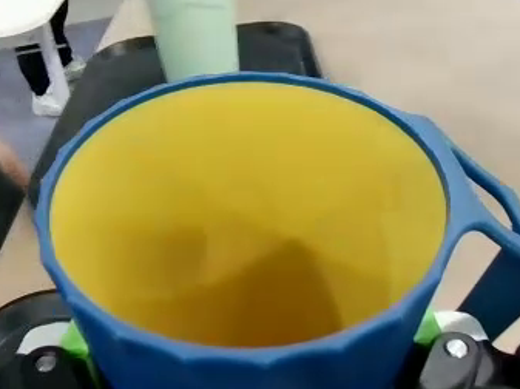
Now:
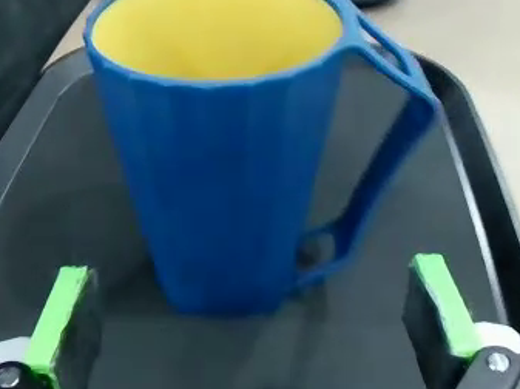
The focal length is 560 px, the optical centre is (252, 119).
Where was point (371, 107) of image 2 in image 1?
hidden
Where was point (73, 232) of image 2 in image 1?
out of view
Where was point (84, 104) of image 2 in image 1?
hidden
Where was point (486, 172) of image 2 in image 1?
out of view
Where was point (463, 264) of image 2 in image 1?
out of view
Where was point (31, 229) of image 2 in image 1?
out of view
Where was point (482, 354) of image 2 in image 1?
on the gripper
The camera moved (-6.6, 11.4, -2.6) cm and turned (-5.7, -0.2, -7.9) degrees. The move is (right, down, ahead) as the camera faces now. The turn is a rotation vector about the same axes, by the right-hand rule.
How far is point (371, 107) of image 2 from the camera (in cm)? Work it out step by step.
Match in image 1: hidden, so can't triangulate
Depth ≈ 32.5 cm
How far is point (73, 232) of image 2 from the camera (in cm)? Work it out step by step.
Match in image 1: out of view, so can't triangulate
Depth ≈ 24.6 cm
